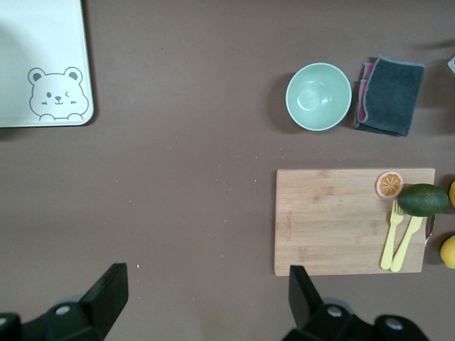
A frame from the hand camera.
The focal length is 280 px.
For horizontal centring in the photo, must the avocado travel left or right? left
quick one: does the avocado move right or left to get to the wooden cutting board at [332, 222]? left
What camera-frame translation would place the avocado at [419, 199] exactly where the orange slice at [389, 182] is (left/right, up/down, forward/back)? left 3.2 cm, up 2.9 cm, forward 4.5 cm
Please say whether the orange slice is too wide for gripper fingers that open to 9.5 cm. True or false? false
